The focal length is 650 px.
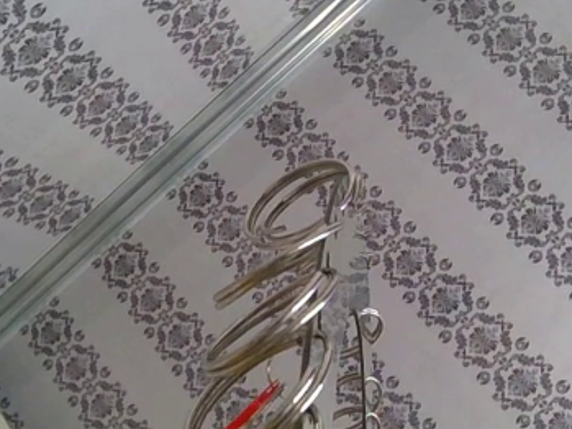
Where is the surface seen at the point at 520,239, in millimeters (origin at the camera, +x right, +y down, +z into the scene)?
(263, 29, 728)

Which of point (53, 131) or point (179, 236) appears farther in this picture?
point (179, 236)

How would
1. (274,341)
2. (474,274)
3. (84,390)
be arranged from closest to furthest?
1. (274,341)
2. (474,274)
3. (84,390)

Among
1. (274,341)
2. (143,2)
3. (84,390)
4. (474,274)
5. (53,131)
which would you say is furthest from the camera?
(84,390)

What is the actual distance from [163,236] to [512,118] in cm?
44.9

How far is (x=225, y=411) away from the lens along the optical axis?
756 millimetres

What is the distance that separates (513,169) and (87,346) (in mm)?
566

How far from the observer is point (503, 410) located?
69.2 cm

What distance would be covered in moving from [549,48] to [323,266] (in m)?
0.769

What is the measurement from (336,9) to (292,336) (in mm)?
791

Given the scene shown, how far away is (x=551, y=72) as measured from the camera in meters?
0.761

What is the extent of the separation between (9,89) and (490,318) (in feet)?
1.799

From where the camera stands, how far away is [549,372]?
691mm

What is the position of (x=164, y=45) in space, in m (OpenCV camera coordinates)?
(-0.128, -0.178, 0.686)

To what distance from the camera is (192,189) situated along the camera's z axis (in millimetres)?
833

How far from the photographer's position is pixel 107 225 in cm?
82.7

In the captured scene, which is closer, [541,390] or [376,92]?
[541,390]

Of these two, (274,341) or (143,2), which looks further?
(143,2)

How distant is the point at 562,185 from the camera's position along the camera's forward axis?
0.730 metres

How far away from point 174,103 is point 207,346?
0.296m

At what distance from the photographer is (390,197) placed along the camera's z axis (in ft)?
2.532

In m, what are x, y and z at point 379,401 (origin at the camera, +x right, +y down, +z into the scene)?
(0.106, 0.213, 0.723)

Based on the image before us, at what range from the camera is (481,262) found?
0.732m
